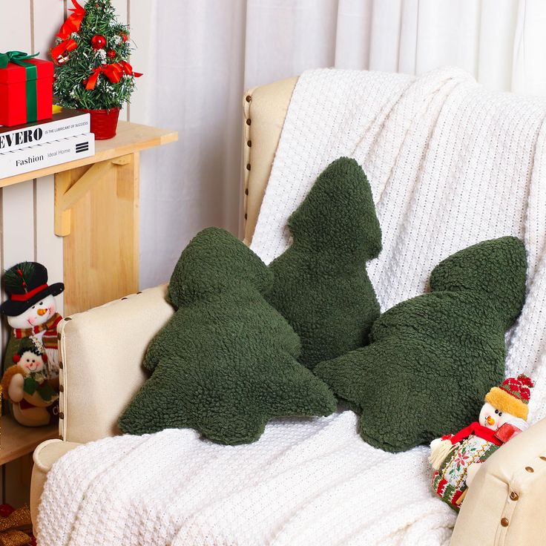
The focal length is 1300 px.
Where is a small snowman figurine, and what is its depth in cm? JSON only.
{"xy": [479, 438], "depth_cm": 242.2}
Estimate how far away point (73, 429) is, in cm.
260.1
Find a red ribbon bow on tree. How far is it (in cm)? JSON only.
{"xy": [111, 73], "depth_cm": 284.8}
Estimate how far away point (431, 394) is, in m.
2.559
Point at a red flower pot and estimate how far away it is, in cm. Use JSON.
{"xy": [104, 122], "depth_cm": 289.5}
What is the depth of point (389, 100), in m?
2.865
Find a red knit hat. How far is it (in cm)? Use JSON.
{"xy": [512, 395], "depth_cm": 244.0}
